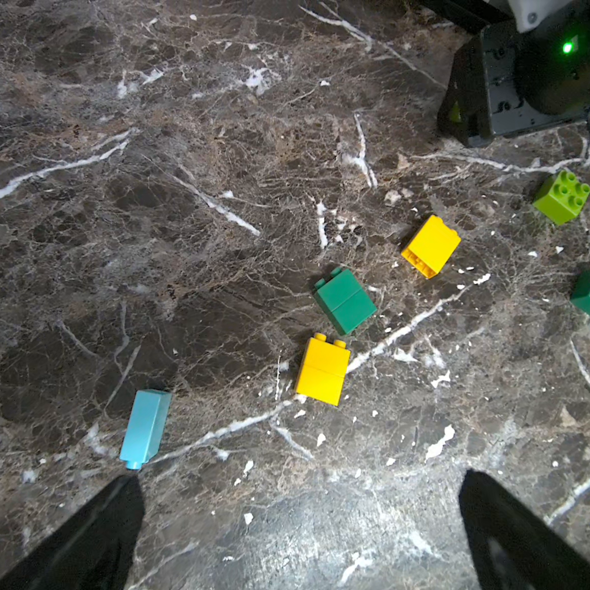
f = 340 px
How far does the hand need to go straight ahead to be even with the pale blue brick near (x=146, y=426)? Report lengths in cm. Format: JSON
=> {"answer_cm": 9.1}
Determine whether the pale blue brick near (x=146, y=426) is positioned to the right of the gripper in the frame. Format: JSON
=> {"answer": false}
